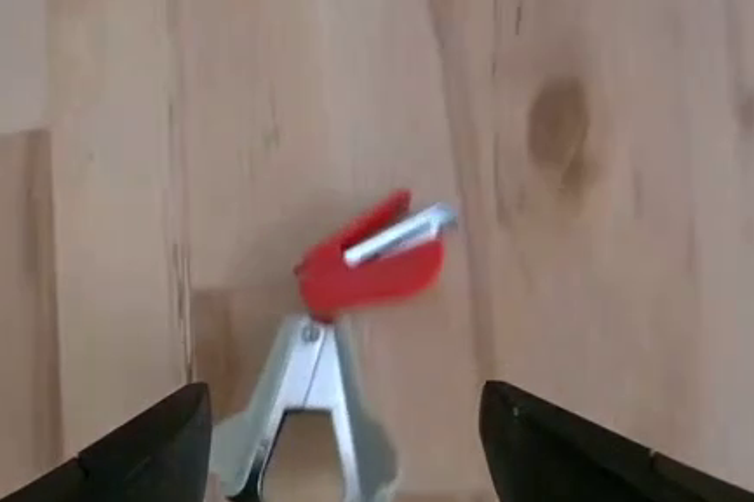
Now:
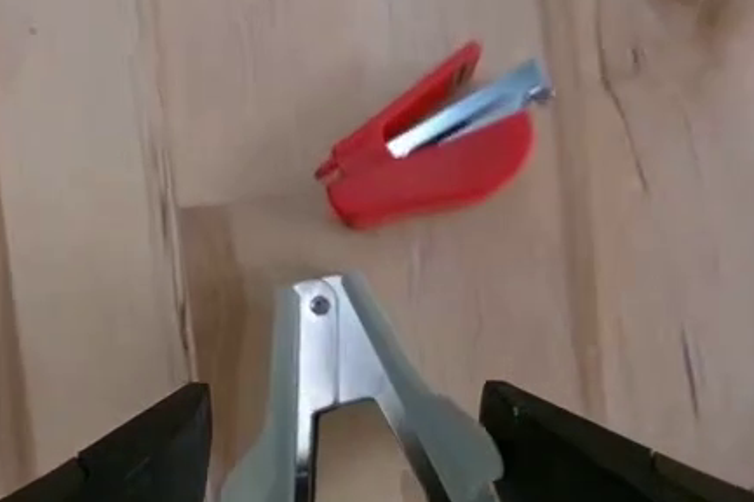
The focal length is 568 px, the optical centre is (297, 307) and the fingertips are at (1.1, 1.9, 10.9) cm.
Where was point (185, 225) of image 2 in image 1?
[196, 304]
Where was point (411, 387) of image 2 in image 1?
[358, 410]
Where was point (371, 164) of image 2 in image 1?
[332, 266]
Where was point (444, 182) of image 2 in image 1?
[383, 283]
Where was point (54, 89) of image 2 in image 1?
[104, 201]
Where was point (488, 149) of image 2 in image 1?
[413, 262]
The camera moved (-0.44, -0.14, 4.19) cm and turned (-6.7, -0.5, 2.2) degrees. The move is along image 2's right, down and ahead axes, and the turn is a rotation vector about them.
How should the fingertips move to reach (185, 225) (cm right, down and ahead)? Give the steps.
Same point in image 1: (196, 304)
Lens distortion: small
With the camera's turn undone = (196, 304) rotated by (6.7, 0.5, -2.2) degrees = (199, 241)
Disparity in y = 241 - 225 = 16 px
Pixels from centre = 241 - 307 = -66 px
Depth = (focal length · move down - pixels from centre · move ahead) / disparity = (568 · (-0.14) - (-66) · 4.19) / 16 = (-79.52 - (-276.54)) / 16 = 197.02 / 16 = 12.3 cm
Right of the camera = (x - centre x) · depth / focal length = (185 - 297) · 12.3 / 568 = -2.4 cm
Down from the camera = (y - centre y) · depth / focal length = (225 - 307) · 12.3 / 568 = -1.8 cm
From the fingertips = (right, down, depth) - fingertips = (-2.4, -1.8, 12.3) - (1.1, 1.9, 10.9) = (-3.5, -3.7, 1.4) cm
Between the fingers? no
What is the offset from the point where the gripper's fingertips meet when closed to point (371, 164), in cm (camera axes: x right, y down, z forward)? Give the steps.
Same point in image 1: (332, 266)
Lens distortion: small
With the camera's turn undone = (332, 266) rotated by (6.7, 0.5, -2.2) degrees = (335, 197)
Disparity in x = 335 - 371 = -36 px
Pixels from centre = 335 - 297 = 38 px
Depth = (focal length · move right - pixels from centre · move ahead) / disparity = (568 · (-0.44) - 38 · 4.19) / (-36) = (-249.92 - 159.22) / (-36) = -409.14 / (-36) = 11.4 cm
Right of the camera = (x - centre x) · depth / focal length = (371 - 297) · 11.4 / 568 = 1.5 cm
Down from the camera = (y - centre y) · depth / focal length = (164 - 307) · 11.4 / 568 = -2.9 cm
From the fingertips = (right, down, depth) - fingertips = (1.5, -2.9, 11.4) - (1.1, 1.9, 10.9) = (0.4, -4.8, 0.5) cm
Between the fingers? no
